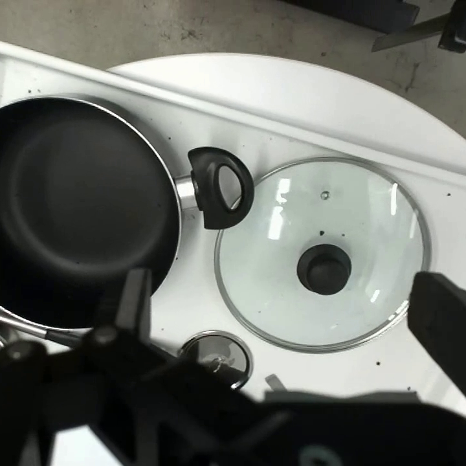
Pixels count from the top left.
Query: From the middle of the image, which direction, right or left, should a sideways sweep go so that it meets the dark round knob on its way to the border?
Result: Right.
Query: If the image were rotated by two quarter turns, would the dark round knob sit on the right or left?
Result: Left.
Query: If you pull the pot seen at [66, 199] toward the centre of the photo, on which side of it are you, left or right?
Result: Right.
